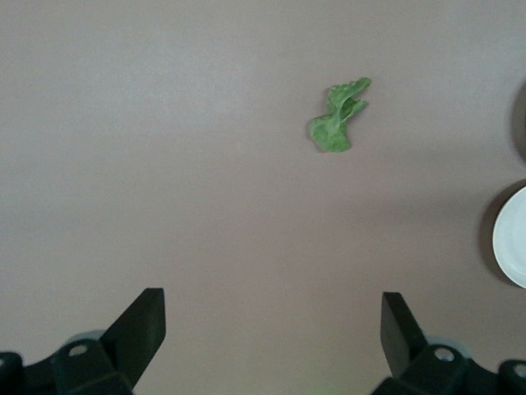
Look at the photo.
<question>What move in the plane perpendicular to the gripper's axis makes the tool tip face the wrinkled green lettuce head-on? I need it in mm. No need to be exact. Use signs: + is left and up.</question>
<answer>(-72, 109)</answer>
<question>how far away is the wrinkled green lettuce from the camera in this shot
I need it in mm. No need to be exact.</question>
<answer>569</answer>
